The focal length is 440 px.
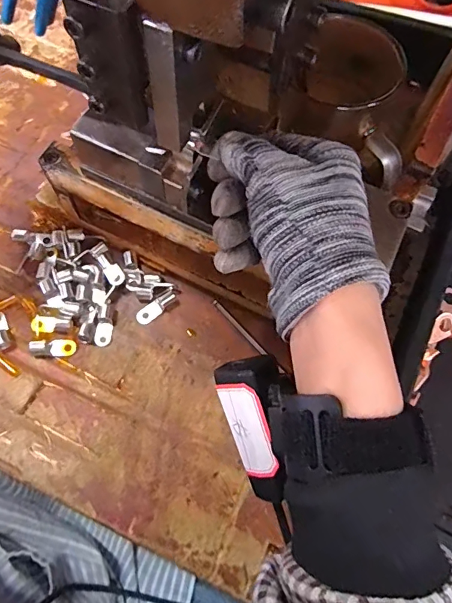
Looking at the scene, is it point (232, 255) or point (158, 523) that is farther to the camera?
point (158, 523)

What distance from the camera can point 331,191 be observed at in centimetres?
19.1

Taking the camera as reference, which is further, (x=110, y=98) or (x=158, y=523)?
(x=158, y=523)

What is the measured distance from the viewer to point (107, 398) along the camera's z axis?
32.0cm

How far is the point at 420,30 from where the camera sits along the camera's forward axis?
0.376 m

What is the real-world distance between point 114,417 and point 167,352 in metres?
0.059

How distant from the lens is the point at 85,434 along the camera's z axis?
311mm

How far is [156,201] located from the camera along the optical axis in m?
0.273

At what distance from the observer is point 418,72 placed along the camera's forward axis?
39.9 cm

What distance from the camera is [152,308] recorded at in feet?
1.127

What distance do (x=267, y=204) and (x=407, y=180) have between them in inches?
5.82

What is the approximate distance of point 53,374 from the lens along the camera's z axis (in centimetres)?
32.4

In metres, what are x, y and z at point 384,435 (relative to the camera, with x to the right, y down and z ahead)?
(0.059, 0.050, 0.176)

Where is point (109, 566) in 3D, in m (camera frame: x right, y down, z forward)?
(-0.118, 0.262, 0.450)

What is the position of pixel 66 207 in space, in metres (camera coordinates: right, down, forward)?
(-0.133, -0.078, 0.353)

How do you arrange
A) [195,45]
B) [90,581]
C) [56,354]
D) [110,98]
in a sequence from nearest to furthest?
[195,45] < [110,98] < [56,354] < [90,581]

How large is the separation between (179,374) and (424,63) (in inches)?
13.49

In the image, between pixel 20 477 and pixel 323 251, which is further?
pixel 20 477

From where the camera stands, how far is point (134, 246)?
350 millimetres

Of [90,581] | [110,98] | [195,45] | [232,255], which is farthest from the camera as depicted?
[90,581]

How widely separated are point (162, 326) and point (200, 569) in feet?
0.529

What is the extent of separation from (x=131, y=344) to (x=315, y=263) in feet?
0.638

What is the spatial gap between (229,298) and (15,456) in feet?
0.613
